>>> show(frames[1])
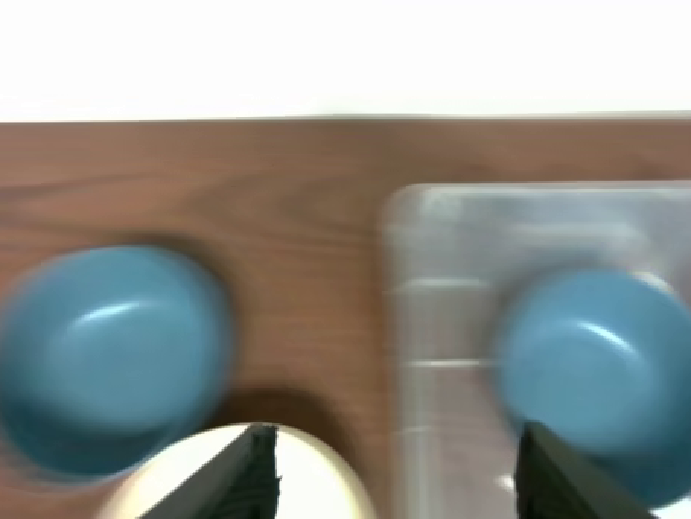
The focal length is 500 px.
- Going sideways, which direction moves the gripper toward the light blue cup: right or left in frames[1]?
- right
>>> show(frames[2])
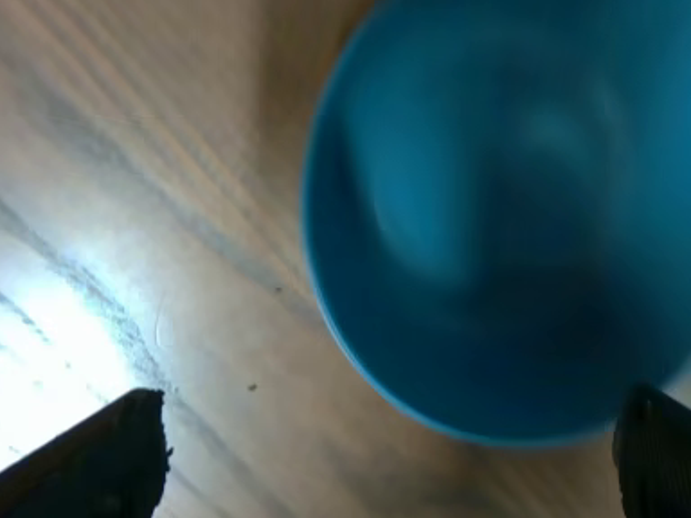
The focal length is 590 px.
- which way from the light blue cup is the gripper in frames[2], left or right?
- left
